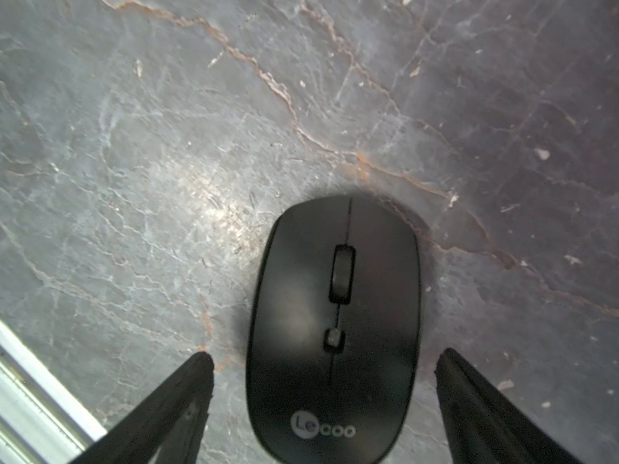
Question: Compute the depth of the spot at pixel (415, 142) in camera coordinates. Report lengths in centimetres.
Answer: Roughly 9.4 cm.

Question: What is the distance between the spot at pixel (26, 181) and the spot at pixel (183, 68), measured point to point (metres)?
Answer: Roughly 0.081 m.

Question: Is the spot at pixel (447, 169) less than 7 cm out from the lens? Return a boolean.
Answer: False

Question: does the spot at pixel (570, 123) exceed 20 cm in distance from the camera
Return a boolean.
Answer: False

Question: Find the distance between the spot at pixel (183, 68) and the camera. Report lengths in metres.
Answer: Roughly 0.099 m.

